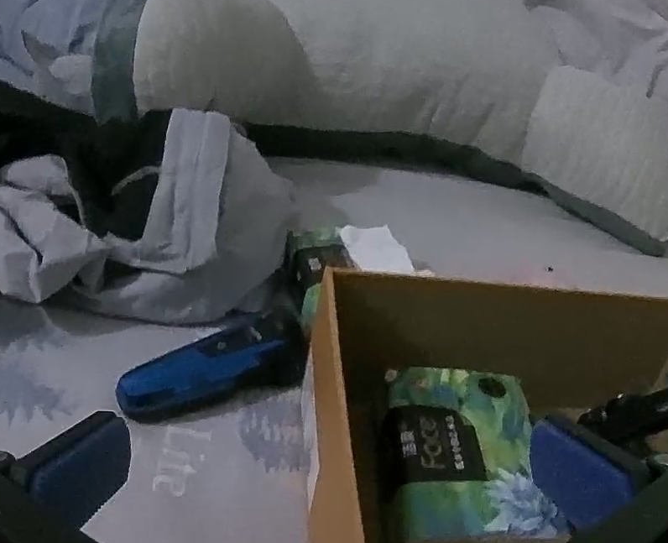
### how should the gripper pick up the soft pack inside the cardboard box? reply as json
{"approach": "from above, through the open top", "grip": "gentle squeeze on opposite sides", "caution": "avoid hitting the box walls or crushing the pack"}

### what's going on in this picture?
a gripper with blue pads is reaching over a bed-like surface with rumpled fabric, a blue and black handheld device, and an open cardboard box holding a green floral pack.

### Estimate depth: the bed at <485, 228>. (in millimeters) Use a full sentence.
The bed at <485, 228> has a depth from the camera of 690 mm.

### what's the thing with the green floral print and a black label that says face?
it looks like a soft pack of facial tissues.

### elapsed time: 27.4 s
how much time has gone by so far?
27.4 seconds

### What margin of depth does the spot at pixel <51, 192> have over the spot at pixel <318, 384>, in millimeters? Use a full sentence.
Behind the spot at pixel <318, 384>, at a greater camera distance, sits the spot at pixel <51, 192>, by 127 mm.

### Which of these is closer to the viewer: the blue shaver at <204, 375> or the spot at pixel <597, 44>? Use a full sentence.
Comparing the blue shaver at <204, 375> with the spot at pixel <597, 44>, the nearer to the camera is the blue shaver at <204, 375>.

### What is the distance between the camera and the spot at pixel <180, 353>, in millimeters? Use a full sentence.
The spot at pixel <180, 353> lies at roughly 393 mm from the camera.

